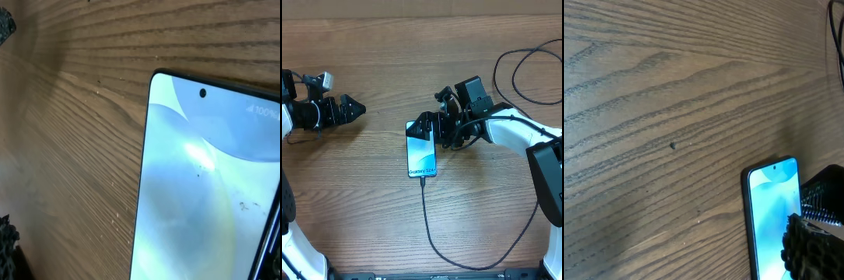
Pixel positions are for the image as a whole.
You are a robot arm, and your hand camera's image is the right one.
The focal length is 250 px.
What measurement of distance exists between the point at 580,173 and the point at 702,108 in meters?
0.10

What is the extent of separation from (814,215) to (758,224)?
87 mm

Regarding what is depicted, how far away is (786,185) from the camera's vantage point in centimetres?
26.4

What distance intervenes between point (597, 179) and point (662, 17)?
115 millimetres

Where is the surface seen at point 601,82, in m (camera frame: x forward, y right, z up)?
(0.134, -0.057, 0.032)

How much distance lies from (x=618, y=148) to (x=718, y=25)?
0.454ft

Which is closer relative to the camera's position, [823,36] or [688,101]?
[688,101]

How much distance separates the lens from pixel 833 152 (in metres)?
0.42

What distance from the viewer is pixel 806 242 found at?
0.289 feet

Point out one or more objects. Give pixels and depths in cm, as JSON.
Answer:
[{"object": "phone", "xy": [769, 210], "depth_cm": 24.7}]

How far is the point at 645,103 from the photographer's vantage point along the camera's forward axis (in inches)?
6.15

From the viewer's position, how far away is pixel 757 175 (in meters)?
0.24

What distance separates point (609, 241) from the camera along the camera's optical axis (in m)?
0.14

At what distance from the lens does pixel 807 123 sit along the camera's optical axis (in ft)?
1.15

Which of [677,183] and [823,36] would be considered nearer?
[677,183]

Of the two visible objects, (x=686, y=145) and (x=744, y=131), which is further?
(x=744, y=131)

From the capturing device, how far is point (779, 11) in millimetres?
297

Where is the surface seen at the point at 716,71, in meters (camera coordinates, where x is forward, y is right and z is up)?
(0.210, 0.009, 0.056)
